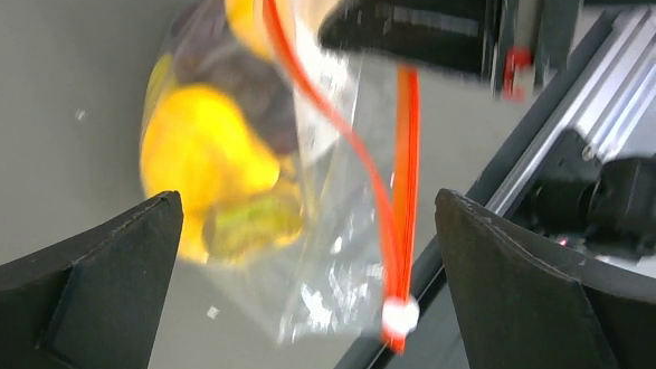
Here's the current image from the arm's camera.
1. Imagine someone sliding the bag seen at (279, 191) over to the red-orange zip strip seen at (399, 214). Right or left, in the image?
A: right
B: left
A
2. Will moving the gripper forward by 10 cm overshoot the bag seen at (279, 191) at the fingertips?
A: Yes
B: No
A
